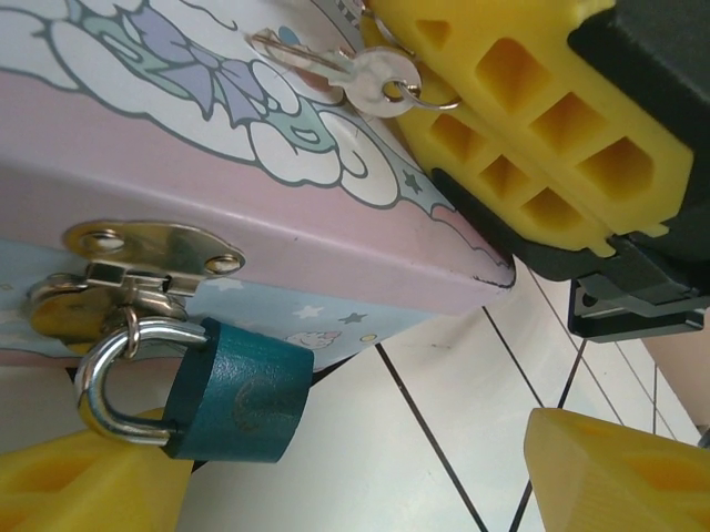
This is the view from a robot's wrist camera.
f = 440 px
What's the z-distance of the tin at pixel x=277, y=238 from the camera, in centimetres? Answer: 6.7 cm.
What is the distance between the camera and the brass hasp at pixel x=144, y=249, in centimetres? Answer: 6.2 cm.
What's the depth of the point at x=60, y=351 in this frame, in centimetres? Answer: 9.1 cm.
What is the Euclidean distance between the tin at pixel x=277, y=238 and the key at pixel x=333, y=69, in centimetres? Answer: 3.6 cm.
distance from camera to the padlock at pixel x=239, y=388, in centimetres? Answer: 8.1 cm.
